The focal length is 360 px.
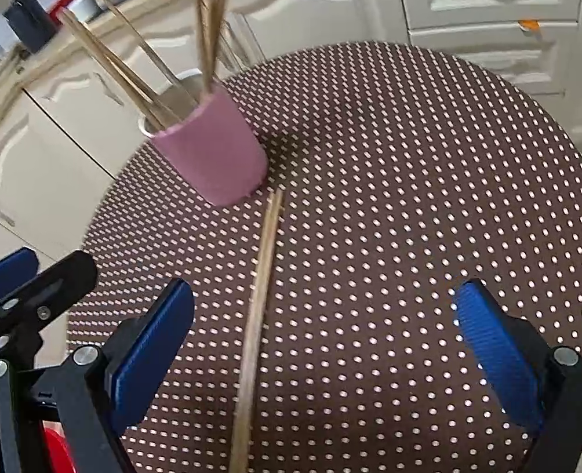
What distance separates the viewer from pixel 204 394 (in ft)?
0.892

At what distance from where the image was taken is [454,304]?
9.20 inches

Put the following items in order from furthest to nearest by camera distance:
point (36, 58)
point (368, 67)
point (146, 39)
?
1. point (36, 58)
2. point (146, 39)
3. point (368, 67)

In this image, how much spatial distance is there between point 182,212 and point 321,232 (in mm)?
164

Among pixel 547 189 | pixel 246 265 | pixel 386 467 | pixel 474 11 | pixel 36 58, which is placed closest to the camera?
pixel 386 467

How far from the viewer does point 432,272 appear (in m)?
0.250

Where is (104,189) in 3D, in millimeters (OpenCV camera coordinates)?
(-774, -166, 1325)

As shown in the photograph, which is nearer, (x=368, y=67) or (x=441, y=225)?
(x=441, y=225)

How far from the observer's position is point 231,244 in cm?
33.1

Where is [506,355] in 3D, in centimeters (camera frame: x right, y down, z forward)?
(5.4, 3.3, 7.7)

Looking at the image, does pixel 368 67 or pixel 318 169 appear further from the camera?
pixel 368 67

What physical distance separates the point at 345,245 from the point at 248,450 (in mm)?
182

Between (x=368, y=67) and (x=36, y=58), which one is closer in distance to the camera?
(x=368, y=67)

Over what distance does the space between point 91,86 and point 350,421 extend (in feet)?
3.552

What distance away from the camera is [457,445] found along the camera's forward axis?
0.619 feet

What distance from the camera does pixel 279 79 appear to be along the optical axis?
420mm

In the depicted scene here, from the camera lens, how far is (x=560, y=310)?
0.196m

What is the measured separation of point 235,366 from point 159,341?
0.197m

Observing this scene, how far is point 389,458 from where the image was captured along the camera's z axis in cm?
20.2

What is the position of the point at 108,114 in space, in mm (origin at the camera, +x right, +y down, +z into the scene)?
(-602, -370, 1004)

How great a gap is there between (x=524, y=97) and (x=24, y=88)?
53.94 inches

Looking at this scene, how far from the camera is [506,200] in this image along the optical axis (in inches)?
9.82

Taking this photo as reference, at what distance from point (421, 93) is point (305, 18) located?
45.0cm
